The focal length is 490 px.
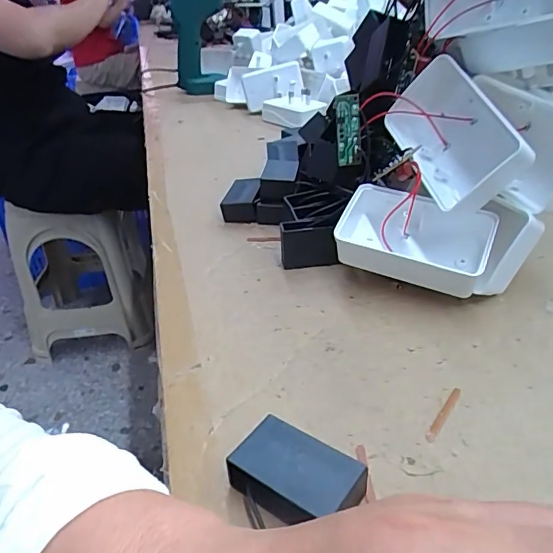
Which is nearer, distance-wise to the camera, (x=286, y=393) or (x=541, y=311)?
(x=286, y=393)

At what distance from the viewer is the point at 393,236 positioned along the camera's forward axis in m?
0.331

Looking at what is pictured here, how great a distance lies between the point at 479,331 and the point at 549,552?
193 millimetres

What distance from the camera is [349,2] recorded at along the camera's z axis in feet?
2.719

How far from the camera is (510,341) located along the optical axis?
0.890 ft

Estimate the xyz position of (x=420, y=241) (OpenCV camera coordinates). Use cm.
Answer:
(9.6, -2.4, 33.0)

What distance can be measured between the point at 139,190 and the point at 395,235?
951 millimetres

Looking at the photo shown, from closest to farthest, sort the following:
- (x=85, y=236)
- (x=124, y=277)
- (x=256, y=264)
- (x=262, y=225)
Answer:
(x=256, y=264) → (x=262, y=225) → (x=85, y=236) → (x=124, y=277)

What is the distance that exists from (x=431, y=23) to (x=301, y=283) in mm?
185

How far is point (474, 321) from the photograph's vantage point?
0.289 meters

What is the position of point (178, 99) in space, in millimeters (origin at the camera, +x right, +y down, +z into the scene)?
(-178, -322, 897)

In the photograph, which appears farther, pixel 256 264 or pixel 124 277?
pixel 124 277

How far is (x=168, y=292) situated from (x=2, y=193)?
116.9 cm

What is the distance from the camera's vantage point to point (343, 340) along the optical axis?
0.279m

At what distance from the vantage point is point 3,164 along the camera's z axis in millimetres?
1222

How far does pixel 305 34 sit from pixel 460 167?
1.883ft

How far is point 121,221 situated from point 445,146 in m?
1.278

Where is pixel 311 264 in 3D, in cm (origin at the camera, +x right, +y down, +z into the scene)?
(2.4, -0.9, 34.9)

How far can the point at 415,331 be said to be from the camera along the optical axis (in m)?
0.282

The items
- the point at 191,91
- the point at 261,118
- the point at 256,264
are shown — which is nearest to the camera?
the point at 256,264

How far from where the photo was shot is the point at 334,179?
0.365 metres

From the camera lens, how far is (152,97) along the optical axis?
92.4cm

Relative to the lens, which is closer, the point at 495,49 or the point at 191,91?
the point at 495,49
